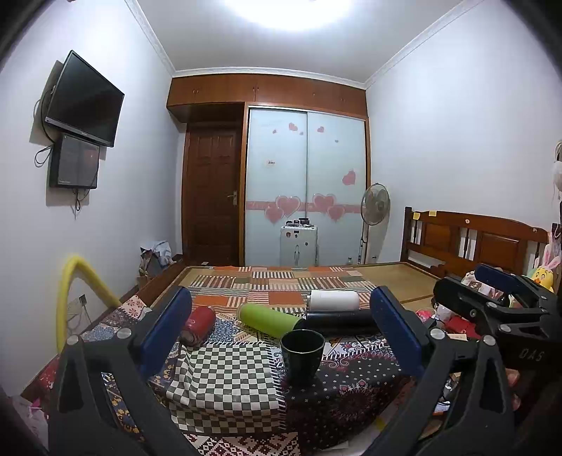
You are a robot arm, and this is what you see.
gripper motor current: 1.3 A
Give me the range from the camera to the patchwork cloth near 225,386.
The patchwork cloth near 225,386 sits about 28.2 cm away.
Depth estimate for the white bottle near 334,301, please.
It's 51.1 cm away.
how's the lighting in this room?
it's brightly lit, with a glaring overexposed light on the ceiling.
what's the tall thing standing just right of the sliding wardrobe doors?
fan
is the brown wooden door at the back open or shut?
shut
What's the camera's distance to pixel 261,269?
156.4 cm or so.
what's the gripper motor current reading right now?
the gripper motor current is 1.3 A.
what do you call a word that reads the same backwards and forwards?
a palindrome
